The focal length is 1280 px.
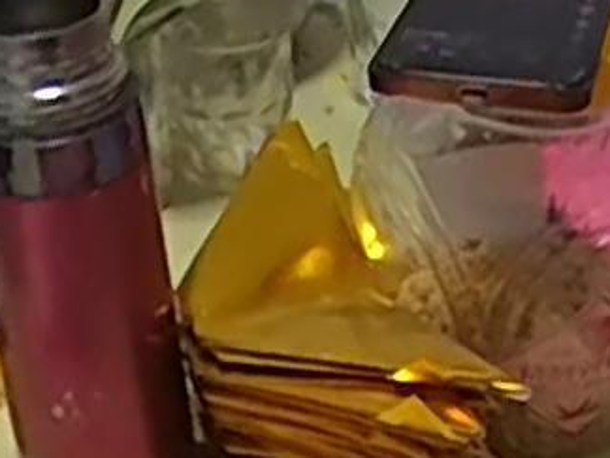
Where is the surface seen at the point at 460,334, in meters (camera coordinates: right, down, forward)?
(0.060, 0.041, 0.493)

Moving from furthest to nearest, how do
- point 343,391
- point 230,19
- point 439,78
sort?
point 230,19, point 343,391, point 439,78

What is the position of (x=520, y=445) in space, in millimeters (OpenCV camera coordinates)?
(90, 91, 535)

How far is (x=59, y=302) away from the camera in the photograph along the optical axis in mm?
472

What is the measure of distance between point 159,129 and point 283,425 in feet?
0.95

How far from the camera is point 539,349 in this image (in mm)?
488

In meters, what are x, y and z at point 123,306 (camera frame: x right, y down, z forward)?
(-0.066, 0.028, 0.485)

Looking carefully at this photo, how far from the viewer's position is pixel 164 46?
0.72 m

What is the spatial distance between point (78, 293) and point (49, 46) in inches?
3.66

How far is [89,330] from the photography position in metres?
0.48

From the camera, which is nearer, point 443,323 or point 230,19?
point 443,323

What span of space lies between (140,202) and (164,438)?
0.10 metres

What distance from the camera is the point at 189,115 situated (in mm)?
726

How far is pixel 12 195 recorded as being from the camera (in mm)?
450

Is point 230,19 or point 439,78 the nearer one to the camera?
point 439,78

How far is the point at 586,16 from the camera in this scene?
17.68 inches

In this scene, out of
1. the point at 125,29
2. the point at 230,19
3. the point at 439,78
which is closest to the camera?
the point at 439,78

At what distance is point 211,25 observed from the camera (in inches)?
30.16

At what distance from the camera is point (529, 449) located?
53.4 cm

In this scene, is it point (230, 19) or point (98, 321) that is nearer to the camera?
point (98, 321)

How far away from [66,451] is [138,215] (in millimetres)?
101

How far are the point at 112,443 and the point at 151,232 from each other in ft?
0.28

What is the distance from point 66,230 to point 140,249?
33 mm
